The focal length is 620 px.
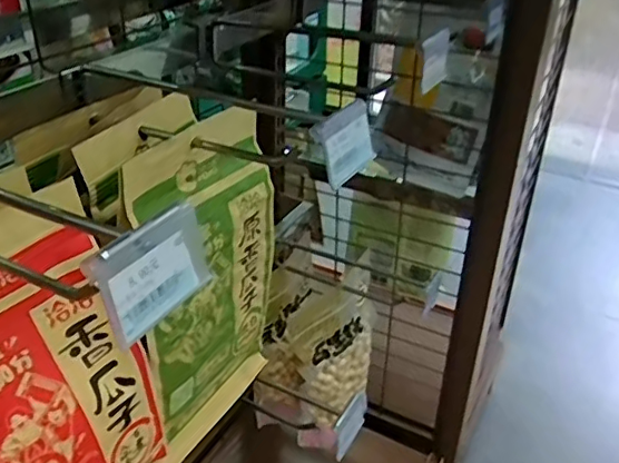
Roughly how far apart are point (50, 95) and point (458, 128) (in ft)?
1.740

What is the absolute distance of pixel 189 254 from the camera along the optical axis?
0.759 ft

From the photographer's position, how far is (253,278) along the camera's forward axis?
492 mm

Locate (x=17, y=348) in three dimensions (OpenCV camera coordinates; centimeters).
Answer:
(-14.9, 6.0, 31.7)

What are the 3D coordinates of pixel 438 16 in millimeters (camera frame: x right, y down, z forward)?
(132, -222, 641)

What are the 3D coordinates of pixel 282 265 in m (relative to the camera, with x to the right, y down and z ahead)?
(-0.034, 0.042, 0.766)

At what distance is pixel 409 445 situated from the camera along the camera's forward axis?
3.315ft

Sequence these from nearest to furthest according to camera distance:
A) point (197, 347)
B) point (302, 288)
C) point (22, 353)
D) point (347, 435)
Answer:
point (22, 353) < point (197, 347) < point (347, 435) < point (302, 288)

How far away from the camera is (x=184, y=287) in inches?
9.10

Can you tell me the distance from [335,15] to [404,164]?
211 mm

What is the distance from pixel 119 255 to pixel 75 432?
185mm

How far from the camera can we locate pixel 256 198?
0.456 m

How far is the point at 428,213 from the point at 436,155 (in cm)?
11.1

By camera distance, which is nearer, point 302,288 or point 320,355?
point 320,355

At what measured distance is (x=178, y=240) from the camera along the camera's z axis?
225 mm

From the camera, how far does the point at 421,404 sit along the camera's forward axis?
3.345 ft

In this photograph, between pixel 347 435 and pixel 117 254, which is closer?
pixel 117 254

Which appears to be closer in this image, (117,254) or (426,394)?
(117,254)

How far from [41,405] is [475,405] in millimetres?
1110

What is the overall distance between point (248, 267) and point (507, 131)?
0.383m

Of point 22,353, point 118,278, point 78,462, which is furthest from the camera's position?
point 78,462

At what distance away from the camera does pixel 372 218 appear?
0.980m

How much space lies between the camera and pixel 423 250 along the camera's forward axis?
941 millimetres
